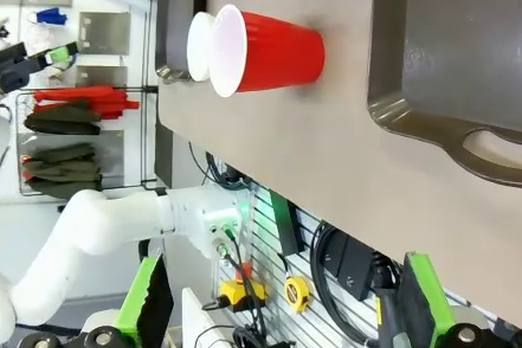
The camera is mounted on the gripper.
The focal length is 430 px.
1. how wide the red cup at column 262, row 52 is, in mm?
76 mm
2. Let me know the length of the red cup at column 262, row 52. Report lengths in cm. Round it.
13 cm
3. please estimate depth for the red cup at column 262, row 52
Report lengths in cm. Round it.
42 cm
